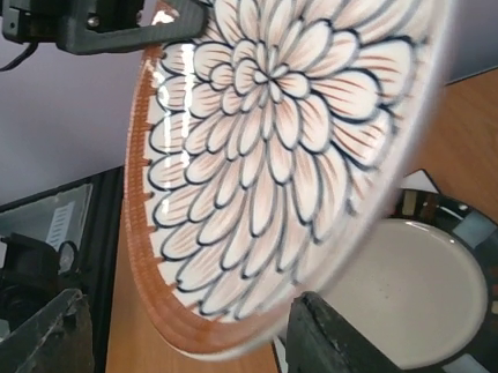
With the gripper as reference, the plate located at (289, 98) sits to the right.
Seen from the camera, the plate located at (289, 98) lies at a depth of 17 cm.
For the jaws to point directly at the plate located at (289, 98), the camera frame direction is up.
